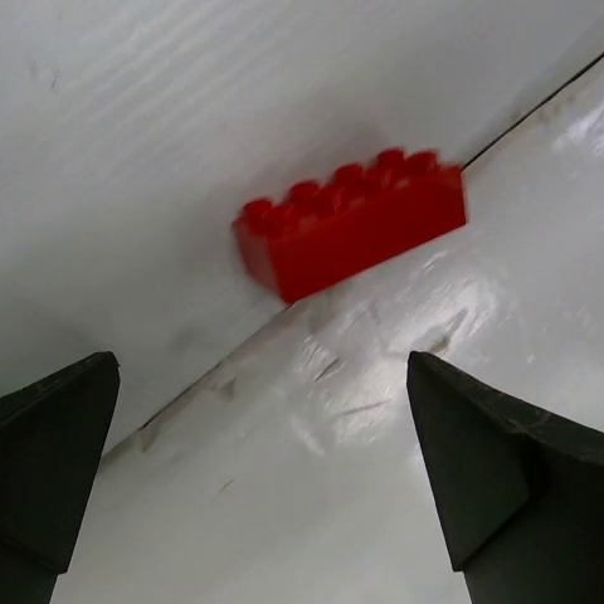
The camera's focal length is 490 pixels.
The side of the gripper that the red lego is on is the right.
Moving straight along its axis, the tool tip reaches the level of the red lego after 20 millimetres.
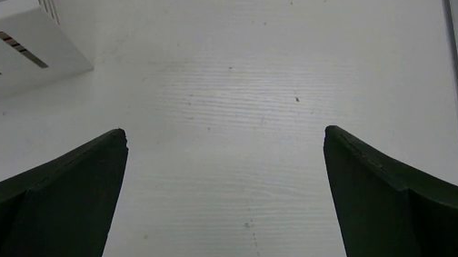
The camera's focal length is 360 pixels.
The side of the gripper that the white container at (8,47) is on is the left.
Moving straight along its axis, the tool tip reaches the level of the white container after 100 millimetres.
